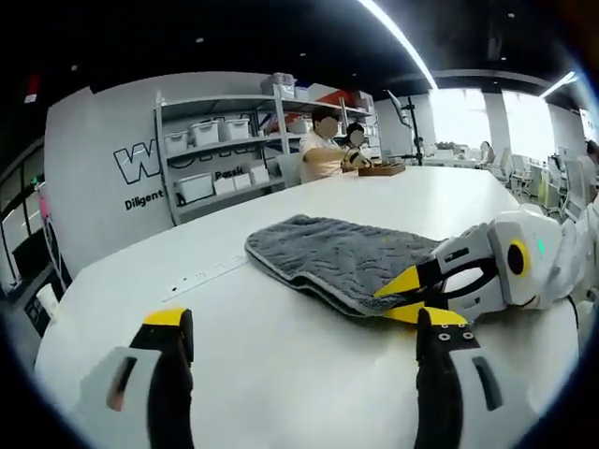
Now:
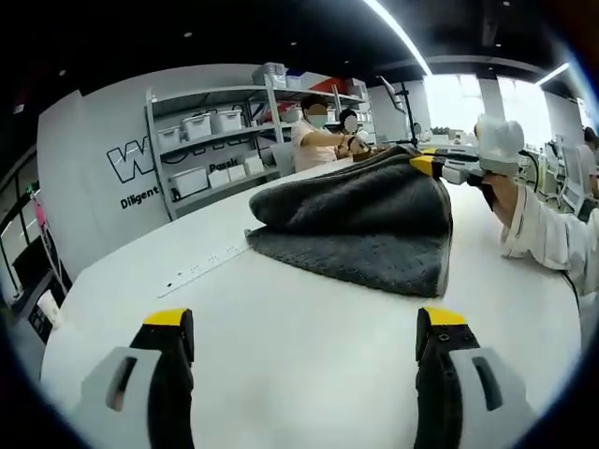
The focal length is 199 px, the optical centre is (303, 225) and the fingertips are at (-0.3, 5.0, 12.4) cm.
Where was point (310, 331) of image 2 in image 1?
[310, 341]
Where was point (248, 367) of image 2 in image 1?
[250, 372]
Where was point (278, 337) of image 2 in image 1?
[279, 345]
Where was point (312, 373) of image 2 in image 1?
[312, 381]
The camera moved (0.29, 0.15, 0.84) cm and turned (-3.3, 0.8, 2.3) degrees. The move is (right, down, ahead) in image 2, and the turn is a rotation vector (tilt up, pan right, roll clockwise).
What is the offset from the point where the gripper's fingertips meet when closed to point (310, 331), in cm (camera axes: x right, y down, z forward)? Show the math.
In image 1: (310, 341)
Lens distortion: too large to triangulate
Estimated depth: about 17.4 cm
Right of the camera: about 0.7 cm
Down from the camera: about 10.4 cm
Offset = (right, down, depth) - fingertips = (0.7, 10.4, 17.4) - (-0.3, 5.0, 12.4) = (1.0, 5.4, 5.0) cm
Between the fingers? no
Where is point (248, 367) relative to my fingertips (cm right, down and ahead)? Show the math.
In image 1: (250, 372)
Lens distortion: too large to triangulate
Estimated depth: about 14.2 cm
Right of the camera: about -5.0 cm
Down from the camera: about 13.0 cm
Offset = (right, down, depth) - fingertips = (-5.0, 13.0, 14.2) - (-0.3, 5.0, 12.4) = (-4.7, 8.0, 1.8) cm
Between the fingers? no
